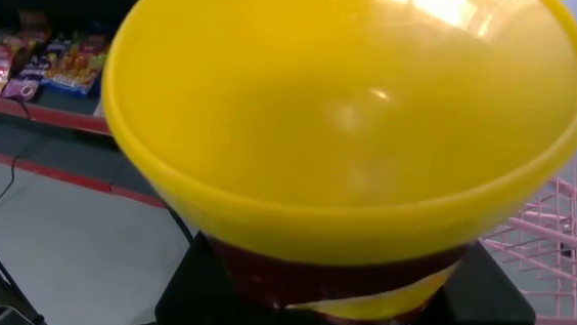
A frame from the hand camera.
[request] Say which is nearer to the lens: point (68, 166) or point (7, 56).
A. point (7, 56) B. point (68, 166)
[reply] A
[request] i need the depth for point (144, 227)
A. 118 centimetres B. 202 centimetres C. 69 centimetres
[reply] A
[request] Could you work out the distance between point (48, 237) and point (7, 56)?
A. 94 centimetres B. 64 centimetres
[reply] B
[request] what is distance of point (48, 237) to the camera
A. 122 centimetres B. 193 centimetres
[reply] A
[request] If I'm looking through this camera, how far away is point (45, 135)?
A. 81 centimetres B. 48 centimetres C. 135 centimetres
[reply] C
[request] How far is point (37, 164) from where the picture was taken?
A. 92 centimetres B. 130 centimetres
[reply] B
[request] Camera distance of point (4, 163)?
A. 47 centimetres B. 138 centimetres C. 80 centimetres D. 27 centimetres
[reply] B
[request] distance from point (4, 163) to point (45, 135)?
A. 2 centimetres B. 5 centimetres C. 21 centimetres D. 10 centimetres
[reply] C
